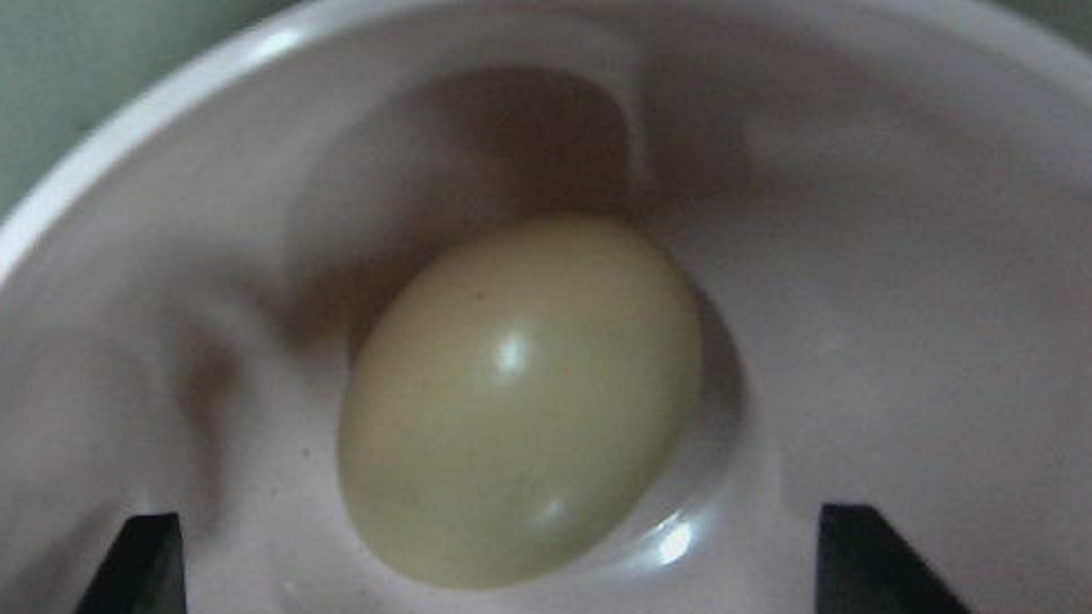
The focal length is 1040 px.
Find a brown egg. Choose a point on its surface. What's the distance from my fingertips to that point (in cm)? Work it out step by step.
Where the fingertips would meet: pixel (492, 538), depth: about 16.0 cm
Brown egg: pixel (519, 395), depth: about 13.1 cm
Ahead = object depth - fingertip depth = 13.1 - 16.0 = -2.9 cm
Right of the fingertips: about 0.1 cm
Down from the fingertips: about -2.8 cm
Total distance = sqrt(ahead^2 + right^2 + down^2) = sqrt((-2.9)^2 + 0.1^2 + (-2.8)^2) = 4.0 cm
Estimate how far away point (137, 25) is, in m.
0.158
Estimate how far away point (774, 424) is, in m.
0.161
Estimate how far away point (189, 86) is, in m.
0.153
